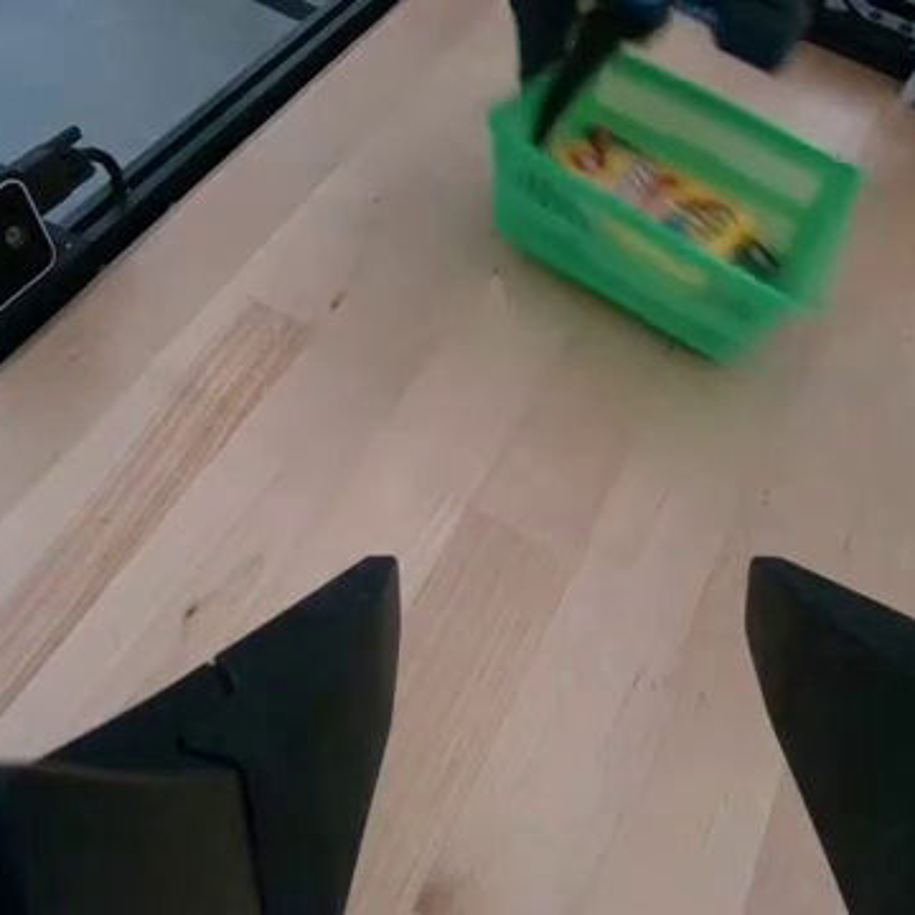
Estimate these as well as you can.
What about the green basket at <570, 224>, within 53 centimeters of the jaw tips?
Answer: Yes.
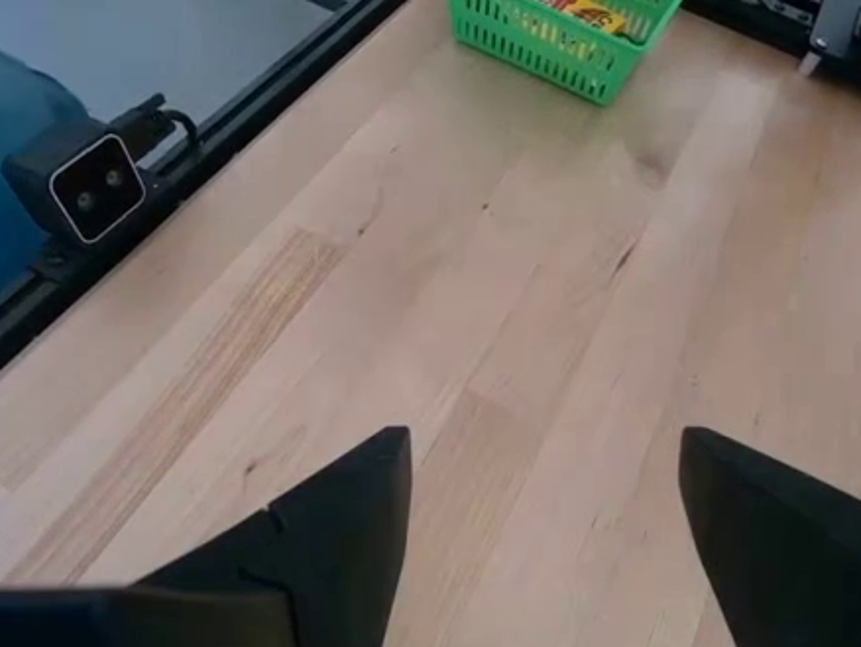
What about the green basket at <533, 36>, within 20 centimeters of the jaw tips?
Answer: No.
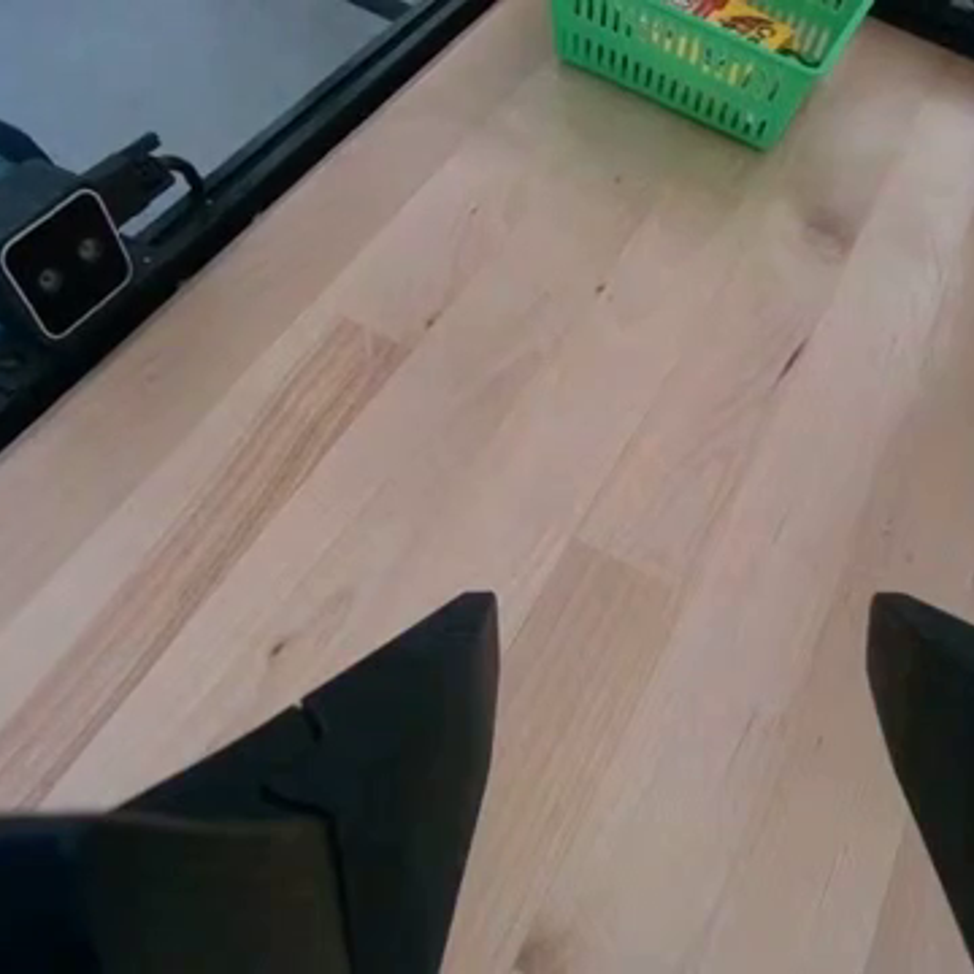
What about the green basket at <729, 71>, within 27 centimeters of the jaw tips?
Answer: No.
